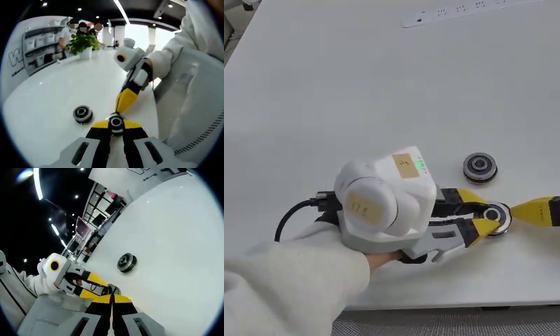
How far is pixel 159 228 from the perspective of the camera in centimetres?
14.9

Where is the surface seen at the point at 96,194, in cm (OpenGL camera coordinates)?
(-75.8, 289.6, -297.0)

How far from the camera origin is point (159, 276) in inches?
3.55

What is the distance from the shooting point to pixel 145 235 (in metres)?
0.180

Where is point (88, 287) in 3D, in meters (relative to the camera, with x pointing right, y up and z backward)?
(-0.095, -0.139, -0.271)

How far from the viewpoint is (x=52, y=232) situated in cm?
277.3

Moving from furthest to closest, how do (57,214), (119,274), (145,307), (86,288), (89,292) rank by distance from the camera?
(57,214) → (86,288) → (119,274) → (89,292) → (145,307)

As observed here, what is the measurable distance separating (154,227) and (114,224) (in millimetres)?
598

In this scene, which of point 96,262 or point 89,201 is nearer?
point 96,262

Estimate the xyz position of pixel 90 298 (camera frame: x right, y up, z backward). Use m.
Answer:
(-0.041, -0.089, -0.123)

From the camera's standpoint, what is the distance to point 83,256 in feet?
12.630

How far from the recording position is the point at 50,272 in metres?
0.139

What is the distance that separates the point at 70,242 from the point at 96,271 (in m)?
5.767

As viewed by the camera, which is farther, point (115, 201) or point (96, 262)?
point (115, 201)

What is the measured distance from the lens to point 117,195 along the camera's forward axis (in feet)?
6.363

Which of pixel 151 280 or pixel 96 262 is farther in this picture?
pixel 96 262

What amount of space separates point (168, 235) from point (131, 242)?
11.5 centimetres

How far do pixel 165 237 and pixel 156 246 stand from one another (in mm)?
27

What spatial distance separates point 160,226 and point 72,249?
3792 millimetres

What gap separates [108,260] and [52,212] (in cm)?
85.8

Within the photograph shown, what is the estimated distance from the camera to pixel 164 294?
0.218 feet

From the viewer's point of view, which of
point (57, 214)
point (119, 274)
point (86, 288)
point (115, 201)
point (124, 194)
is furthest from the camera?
point (115, 201)

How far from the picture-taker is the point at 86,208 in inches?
157.62
